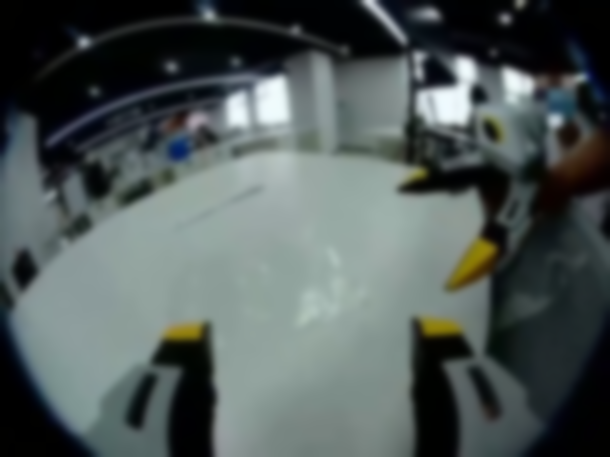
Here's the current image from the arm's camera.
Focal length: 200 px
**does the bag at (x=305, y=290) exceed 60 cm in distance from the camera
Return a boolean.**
false

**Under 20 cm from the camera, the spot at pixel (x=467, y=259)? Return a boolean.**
true

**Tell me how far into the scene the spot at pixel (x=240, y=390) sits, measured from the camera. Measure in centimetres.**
13.0 cm

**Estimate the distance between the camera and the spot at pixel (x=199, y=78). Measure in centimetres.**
357.0 cm

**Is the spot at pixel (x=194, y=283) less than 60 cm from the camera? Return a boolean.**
true

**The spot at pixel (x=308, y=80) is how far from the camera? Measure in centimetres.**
354.8 cm

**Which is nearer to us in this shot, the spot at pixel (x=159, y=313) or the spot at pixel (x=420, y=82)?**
the spot at pixel (x=159, y=313)

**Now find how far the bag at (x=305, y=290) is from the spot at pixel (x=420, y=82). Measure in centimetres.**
99.4 cm

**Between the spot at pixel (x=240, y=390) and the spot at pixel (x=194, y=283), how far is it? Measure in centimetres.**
17.5 cm

